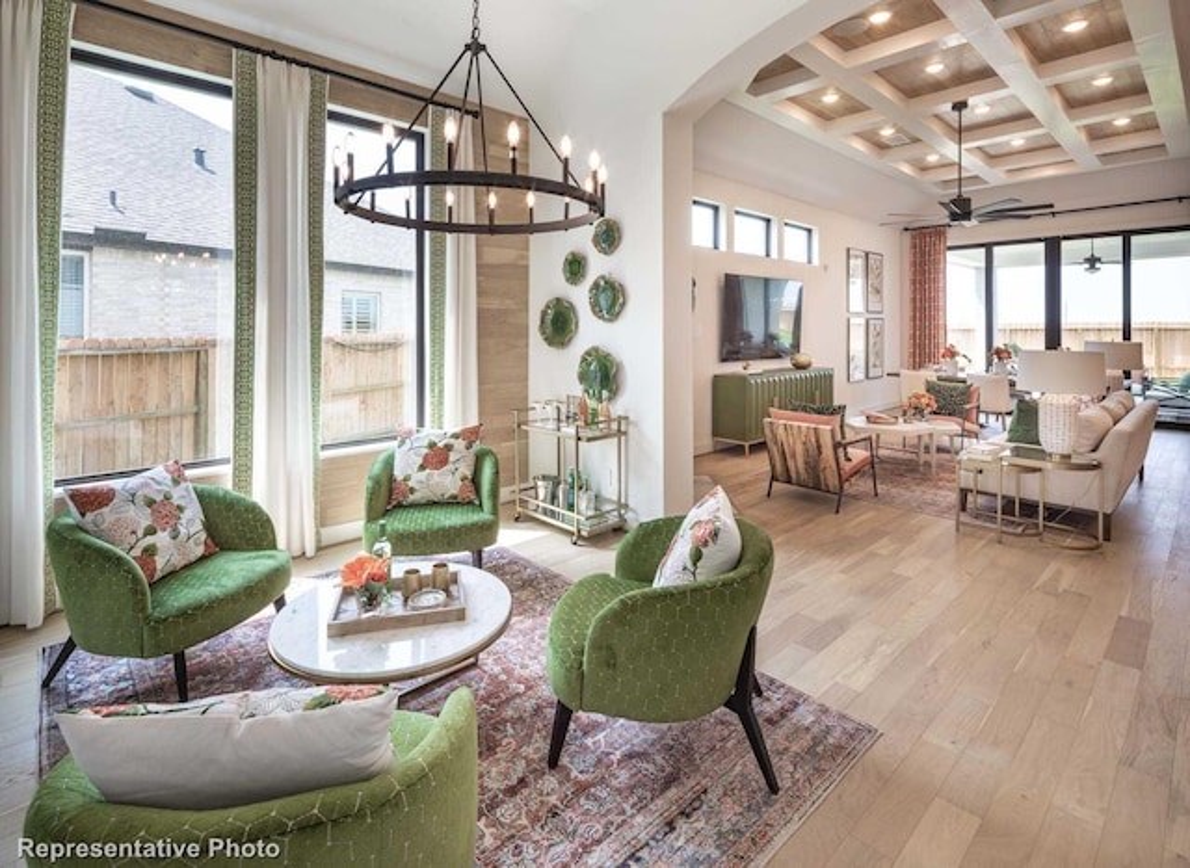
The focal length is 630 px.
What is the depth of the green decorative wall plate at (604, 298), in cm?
463.3
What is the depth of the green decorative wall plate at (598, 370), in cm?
473.4
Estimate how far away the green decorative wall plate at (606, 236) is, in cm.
460.2
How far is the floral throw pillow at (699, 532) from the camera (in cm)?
203.3
